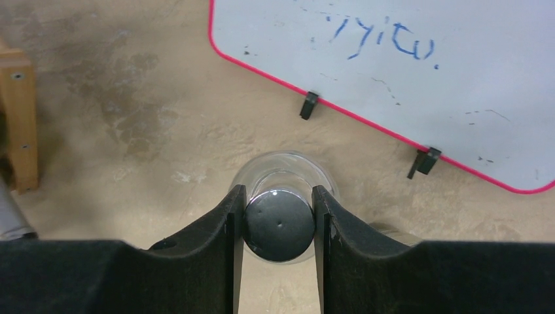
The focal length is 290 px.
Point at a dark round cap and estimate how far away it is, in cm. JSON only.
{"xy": [278, 232], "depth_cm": 11.9}
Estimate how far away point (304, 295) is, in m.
0.348
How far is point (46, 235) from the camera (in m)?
0.358
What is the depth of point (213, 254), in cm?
7.2
